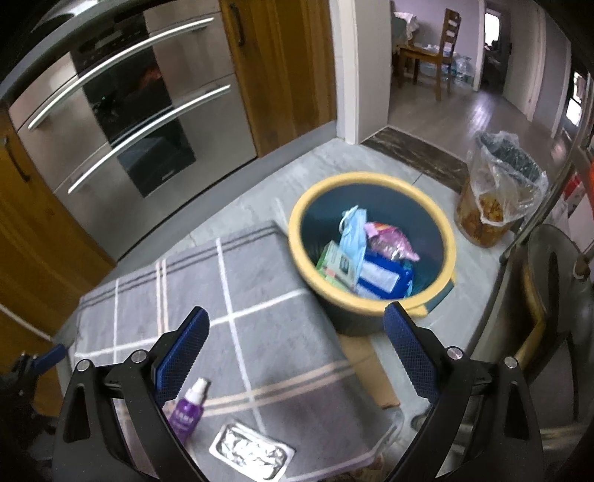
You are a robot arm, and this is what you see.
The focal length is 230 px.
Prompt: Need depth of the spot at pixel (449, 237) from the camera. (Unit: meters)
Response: Around 0.296 meters

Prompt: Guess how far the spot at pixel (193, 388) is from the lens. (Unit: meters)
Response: Around 0.227 meters

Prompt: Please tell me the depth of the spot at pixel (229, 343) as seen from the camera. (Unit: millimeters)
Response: Around 280 millimeters

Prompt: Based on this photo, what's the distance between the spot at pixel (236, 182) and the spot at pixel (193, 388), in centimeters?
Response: Around 66.3 centimeters

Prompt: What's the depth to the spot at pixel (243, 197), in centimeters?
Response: Around 79.0 centimeters

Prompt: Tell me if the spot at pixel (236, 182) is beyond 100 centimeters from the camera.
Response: No

